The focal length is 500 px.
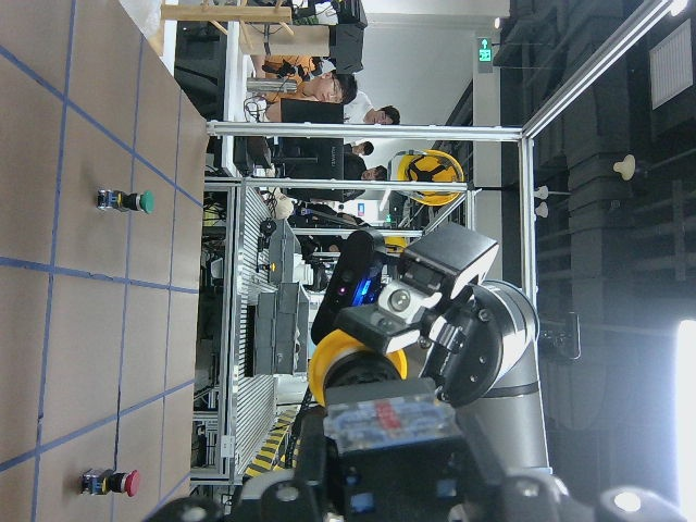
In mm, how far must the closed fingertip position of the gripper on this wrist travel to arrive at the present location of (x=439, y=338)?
62

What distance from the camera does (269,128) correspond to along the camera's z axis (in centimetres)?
143.4

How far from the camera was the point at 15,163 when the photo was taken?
605 mm

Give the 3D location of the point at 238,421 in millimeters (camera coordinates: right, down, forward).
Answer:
(-463, 653, 2080)

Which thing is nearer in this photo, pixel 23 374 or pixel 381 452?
pixel 381 452

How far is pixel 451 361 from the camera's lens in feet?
0.915

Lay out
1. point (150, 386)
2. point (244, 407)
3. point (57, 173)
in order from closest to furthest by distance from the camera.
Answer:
point (57, 173), point (150, 386), point (244, 407)

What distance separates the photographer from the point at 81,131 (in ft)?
2.472

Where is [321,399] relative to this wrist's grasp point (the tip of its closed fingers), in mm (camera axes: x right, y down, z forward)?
(-23, -8, 23)

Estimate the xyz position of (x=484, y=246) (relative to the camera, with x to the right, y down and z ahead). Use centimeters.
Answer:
(6.4, -0.8, 24.2)

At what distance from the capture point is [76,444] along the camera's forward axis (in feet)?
2.492

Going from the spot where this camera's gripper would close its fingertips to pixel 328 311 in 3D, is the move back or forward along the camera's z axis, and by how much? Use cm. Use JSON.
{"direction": "forward", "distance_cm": 18.1}

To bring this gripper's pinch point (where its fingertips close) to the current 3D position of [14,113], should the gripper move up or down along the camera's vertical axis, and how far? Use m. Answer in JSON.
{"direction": "up", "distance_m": 0.235}

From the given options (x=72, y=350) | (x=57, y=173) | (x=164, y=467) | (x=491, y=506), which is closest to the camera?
(x=491, y=506)

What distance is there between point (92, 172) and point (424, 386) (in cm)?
79.4

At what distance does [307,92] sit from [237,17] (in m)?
1.508

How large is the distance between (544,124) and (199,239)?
99.1 cm

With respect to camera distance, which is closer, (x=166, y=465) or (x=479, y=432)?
(x=479, y=432)

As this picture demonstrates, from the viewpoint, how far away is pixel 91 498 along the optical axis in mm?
810

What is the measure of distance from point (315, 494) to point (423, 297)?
0.102m

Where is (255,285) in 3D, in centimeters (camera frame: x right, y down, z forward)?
(-44.6, 10.4, 234.5)

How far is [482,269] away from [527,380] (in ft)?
0.643

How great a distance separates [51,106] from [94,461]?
55.1 centimetres

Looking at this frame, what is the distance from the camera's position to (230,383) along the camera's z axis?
6.478ft

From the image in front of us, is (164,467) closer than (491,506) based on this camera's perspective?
No

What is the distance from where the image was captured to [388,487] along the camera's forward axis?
113mm

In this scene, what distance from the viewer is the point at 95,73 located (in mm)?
791
